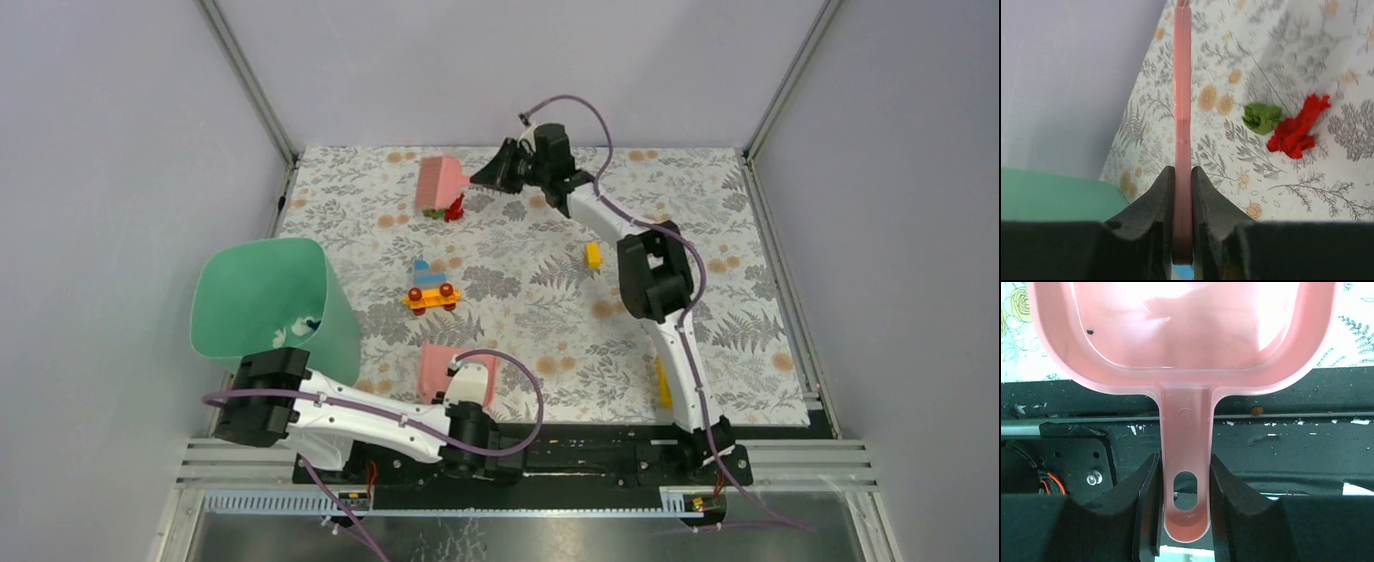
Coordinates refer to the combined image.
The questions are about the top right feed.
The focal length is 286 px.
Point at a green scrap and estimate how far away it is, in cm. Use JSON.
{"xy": [1262, 117], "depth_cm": 30.2}
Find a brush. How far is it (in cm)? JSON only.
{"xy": [1183, 107], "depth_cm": 14.9}
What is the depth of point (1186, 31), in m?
0.16
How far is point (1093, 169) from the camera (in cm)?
72.5
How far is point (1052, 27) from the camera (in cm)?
53.8
